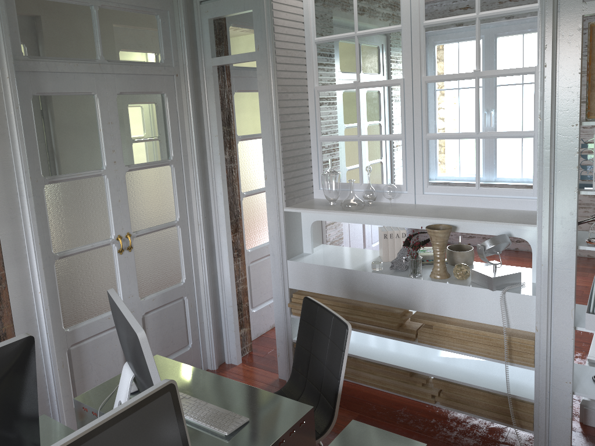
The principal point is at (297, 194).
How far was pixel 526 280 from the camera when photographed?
2705 millimetres

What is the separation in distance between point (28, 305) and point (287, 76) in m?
1.94

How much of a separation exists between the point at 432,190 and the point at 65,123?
210cm

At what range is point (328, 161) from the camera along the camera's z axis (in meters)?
3.44

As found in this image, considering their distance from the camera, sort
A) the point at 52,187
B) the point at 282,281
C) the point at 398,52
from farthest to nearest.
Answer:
the point at 282,281, the point at 398,52, the point at 52,187

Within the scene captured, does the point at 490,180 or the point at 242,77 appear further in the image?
the point at 242,77

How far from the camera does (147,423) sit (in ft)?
3.66

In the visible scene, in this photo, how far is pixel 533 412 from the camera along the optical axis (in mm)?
2584

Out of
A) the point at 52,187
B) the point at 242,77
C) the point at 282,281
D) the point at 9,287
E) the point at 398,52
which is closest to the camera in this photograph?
the point at 9,287

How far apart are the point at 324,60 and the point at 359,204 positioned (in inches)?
39.3

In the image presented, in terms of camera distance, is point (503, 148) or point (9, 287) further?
point (503, 148)

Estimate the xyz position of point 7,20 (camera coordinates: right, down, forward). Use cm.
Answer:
(-138, -83, 244)

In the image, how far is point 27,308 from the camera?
8.50ft

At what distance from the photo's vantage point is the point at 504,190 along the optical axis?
280 centimetres

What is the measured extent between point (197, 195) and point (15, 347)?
2.10m

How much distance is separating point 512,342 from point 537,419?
0.40m

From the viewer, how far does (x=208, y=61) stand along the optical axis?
3.43 meters

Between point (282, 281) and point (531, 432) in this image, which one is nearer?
point (531, 432)

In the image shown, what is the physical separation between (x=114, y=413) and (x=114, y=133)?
223 cm

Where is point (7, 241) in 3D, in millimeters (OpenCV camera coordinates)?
(-1408, 229, 2501)

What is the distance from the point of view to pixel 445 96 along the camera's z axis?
9.59ft

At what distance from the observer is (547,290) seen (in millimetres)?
2424

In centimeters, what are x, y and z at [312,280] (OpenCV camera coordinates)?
(9, 55, 324)
